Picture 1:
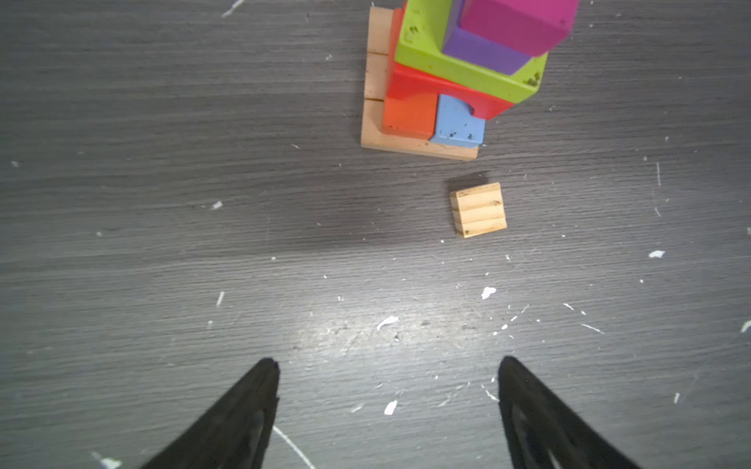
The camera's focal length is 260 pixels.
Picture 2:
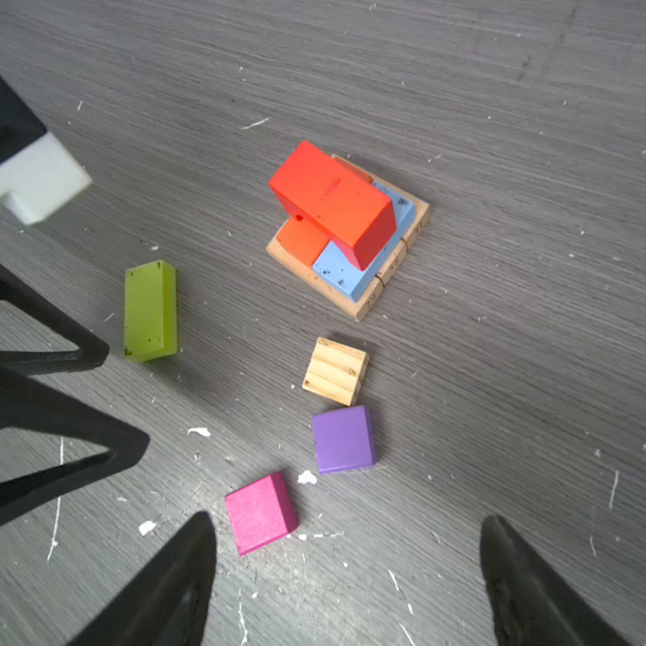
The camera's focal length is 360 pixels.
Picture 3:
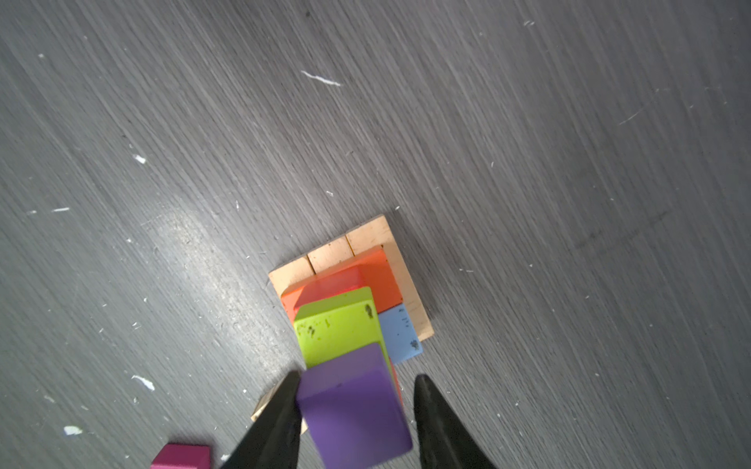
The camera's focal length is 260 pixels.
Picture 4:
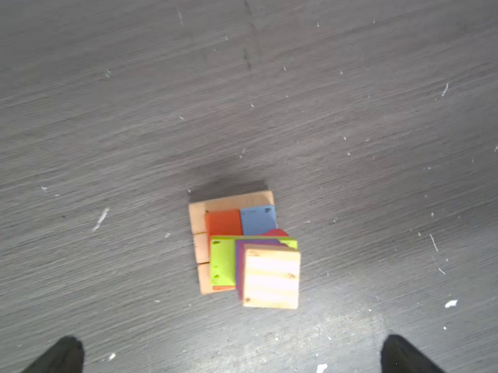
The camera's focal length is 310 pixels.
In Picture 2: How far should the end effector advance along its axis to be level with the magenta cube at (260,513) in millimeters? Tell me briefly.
69mm more.
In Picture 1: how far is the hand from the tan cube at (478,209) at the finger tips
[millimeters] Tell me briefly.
approx 116mm
